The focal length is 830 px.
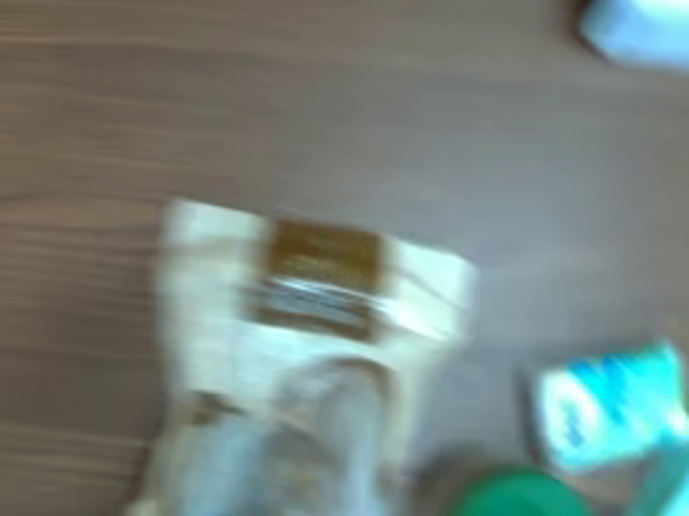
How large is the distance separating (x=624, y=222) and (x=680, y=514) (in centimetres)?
15.5

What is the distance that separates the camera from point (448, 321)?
1.421ft

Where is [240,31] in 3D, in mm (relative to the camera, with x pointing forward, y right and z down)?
(455, -57, -124)

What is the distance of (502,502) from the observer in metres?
0.350

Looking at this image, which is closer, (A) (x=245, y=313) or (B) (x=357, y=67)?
(A) (x=245, y=313)

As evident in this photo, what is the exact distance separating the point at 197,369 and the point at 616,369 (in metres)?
0.211

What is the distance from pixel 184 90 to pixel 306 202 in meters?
0.090

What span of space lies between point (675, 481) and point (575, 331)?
90 mm

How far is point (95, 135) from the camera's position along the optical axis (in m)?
0.443

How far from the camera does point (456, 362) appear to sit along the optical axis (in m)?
0.441

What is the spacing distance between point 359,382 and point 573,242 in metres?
0.144

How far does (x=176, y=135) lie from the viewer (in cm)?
44.6

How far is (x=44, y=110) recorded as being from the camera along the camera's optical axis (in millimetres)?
443

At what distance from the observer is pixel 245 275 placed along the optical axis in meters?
0.414

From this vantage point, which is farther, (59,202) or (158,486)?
(59,202)

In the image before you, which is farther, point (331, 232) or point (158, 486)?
point (331, 232)

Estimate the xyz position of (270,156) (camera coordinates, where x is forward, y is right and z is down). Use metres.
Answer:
(0.448, -0.040, -0.055)

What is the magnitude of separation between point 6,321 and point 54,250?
0.045 meters

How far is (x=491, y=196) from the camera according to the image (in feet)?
1.488

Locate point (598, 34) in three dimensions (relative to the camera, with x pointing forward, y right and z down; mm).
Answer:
(449, 136, -120)

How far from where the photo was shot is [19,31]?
0.447 m
